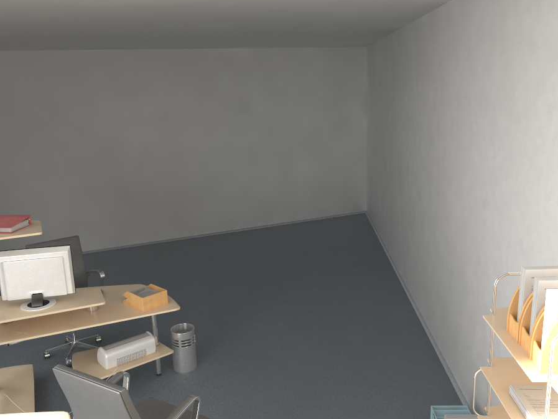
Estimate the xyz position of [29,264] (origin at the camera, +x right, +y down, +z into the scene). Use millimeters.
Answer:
(-1802, 400, 3949)

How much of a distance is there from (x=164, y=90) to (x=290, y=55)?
2212 millimetres

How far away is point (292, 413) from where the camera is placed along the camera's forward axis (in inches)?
163

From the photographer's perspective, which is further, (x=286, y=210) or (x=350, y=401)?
(x=286, y=210)

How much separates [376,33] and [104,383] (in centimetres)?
579

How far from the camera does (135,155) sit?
844 cm

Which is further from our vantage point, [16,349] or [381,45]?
[381,45]

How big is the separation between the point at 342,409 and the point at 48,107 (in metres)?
6.01

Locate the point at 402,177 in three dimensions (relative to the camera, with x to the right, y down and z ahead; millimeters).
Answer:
(1475, -385, 6607)

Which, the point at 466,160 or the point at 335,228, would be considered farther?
the point at 335,228

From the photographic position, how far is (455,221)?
439 cm

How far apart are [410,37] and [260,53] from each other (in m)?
3.52

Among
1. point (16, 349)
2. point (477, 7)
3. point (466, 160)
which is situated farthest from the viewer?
point (16, 349)

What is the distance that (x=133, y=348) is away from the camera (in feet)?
14.4

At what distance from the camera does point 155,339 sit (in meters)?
4.65

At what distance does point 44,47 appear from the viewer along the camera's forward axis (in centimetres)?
710

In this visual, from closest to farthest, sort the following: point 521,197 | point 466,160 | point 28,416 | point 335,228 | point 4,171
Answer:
point 28,416
point 521,197
point 466,160
point 4,171
point 335,228

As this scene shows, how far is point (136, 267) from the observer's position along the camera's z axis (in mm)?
7636

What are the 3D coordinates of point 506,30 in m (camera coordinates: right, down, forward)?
(1.31, -1.03, 3.21)

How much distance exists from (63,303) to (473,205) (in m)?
3.04

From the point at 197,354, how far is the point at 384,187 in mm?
4116

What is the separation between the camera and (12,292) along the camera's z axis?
3961 mm

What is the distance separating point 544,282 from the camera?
2.02 m
